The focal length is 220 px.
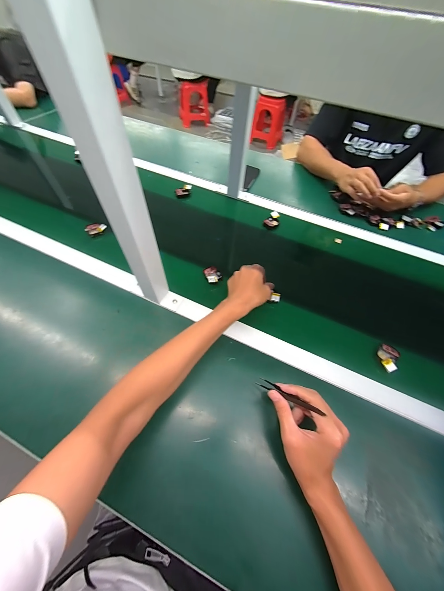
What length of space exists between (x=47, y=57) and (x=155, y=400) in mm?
350

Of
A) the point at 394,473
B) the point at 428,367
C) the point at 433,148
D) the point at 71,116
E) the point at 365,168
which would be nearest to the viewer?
the point at 71,116

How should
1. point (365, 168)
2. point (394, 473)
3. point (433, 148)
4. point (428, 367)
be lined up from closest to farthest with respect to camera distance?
1. point (394, 473)
2. point (428, 367)
3. point (365, 168)
4. point (433, 148)

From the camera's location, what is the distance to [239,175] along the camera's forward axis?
63.2 cm

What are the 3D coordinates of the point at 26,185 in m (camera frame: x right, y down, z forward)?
(-1.256, -0.713, 1.391)

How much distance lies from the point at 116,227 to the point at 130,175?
0.255 feet

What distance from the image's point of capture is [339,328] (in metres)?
0.457

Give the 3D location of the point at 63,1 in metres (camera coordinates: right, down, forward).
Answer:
(-0.108, -0.202, 0.148)

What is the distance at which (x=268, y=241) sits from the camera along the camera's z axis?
90.4 centimetres

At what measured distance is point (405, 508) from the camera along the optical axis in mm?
315

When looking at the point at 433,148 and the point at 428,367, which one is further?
the point at 433,148

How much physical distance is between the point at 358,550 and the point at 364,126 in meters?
1.095

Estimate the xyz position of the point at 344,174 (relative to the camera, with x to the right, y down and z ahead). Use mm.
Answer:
(383, -380, 676)

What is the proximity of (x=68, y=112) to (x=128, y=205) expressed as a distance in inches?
3.85

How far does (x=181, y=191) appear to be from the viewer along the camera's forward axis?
0.679 meters

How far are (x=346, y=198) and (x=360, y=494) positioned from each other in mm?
748

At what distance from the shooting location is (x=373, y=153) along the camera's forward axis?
0.810m

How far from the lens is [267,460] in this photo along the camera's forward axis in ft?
1.163

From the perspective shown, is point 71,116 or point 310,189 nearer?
point 71,116

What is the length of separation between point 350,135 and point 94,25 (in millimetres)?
949

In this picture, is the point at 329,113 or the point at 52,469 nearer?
the point at 52,469

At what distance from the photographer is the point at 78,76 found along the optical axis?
0.173m

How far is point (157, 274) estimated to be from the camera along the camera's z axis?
412 millimetres
